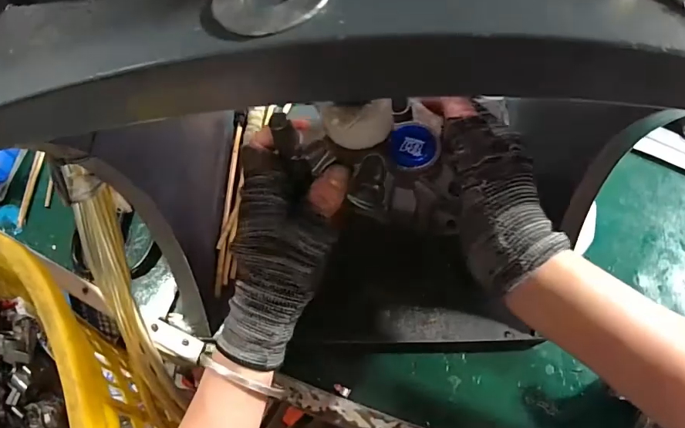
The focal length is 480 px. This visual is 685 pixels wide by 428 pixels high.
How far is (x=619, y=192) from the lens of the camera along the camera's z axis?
1.138 ft

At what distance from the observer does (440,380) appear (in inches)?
12.22

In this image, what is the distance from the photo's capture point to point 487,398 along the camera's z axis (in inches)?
11.78

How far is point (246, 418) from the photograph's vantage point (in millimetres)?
269

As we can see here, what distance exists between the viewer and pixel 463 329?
0.31 m

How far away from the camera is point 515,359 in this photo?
0.31 meters

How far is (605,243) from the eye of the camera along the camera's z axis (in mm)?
334
